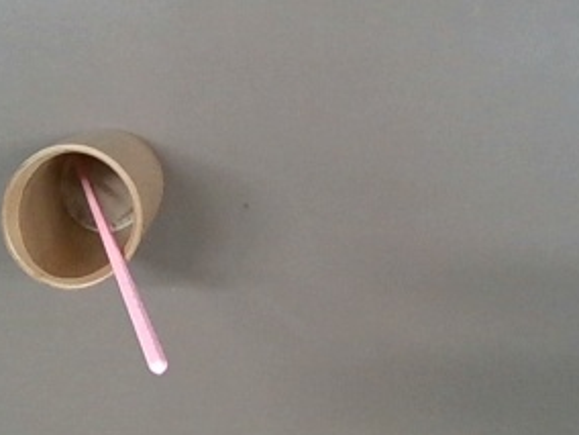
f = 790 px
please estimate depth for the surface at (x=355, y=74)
54.7 cm.
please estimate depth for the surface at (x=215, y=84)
54.3 cm.
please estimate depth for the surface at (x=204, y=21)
53.5 cm.
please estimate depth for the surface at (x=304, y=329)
58.0 cm.
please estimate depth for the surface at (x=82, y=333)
57.2 cm.
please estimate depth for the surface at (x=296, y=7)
53.6 cm.
